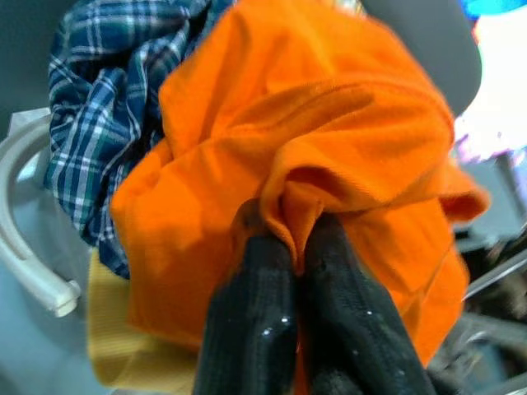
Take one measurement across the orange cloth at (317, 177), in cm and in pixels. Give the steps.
True span ~ 13.2 cm
Endpoints: (137, 165), (479, 189)
Apparent span = sqrt((479 - 137)**2 + (189 - 165)**2) = 343 px
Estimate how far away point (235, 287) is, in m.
0.062
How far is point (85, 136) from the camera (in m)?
0.154
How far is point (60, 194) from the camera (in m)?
0.157
